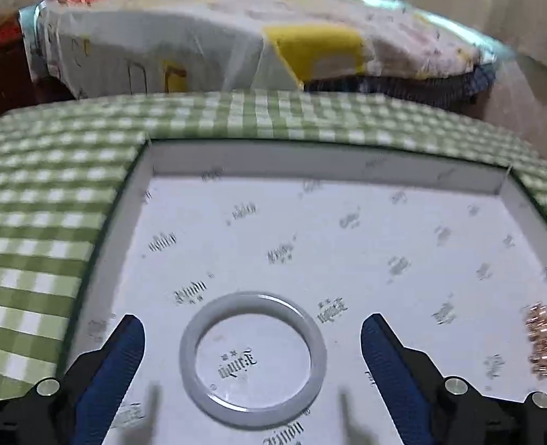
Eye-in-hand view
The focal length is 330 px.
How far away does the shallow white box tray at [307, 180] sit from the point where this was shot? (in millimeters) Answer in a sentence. The camera sees the shallow white box tray at [307, 180] at a depth of 256 mm.
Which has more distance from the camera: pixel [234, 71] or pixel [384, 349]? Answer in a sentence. Comparing pixel [384, 349] with pixel [234, 71], the object at greater depth is pixel [234, 71].
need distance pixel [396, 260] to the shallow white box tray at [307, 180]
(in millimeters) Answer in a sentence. Taking depth into account, pixel [396, 260] and the shallow white box tray at [307, 180] are 94 mm apart.
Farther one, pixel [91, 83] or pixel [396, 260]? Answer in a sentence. Measured from the camera, the farther of pixel [91, 83] and pixel [396, 260] is pixel [91, 83].
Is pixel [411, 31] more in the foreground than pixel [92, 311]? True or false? False.
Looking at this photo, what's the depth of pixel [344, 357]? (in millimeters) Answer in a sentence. The estimated depth of pixel [344, 357] from the camera is 154 mm.
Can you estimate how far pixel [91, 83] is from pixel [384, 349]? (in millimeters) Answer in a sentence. Pixel [91, 83] lies at a distance from pixel [384, 349] of about 1178 mm.
